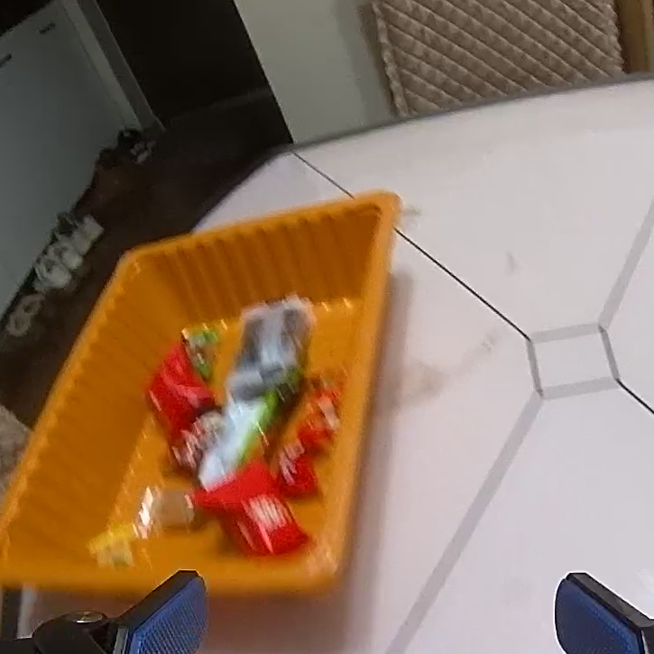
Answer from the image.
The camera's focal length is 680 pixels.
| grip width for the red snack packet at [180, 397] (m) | 0.04 |
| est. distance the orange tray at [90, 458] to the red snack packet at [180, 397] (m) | 0.07 |
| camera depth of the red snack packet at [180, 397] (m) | 0.41 |
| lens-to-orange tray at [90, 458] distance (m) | 0.40 |
